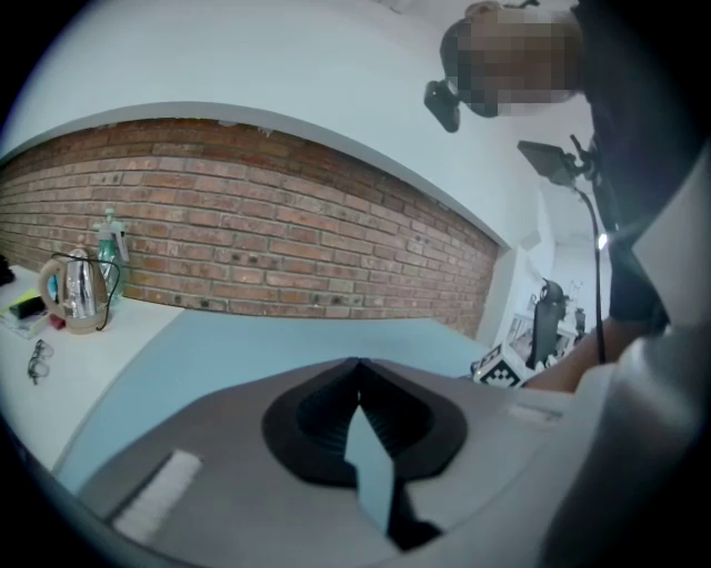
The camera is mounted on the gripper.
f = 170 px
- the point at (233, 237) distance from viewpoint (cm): 47.8
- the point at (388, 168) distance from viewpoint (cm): 58.5
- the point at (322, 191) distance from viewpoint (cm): 57.3
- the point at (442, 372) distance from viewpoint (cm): 45.4
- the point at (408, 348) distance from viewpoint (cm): 57.5
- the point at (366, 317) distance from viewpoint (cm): 77.1
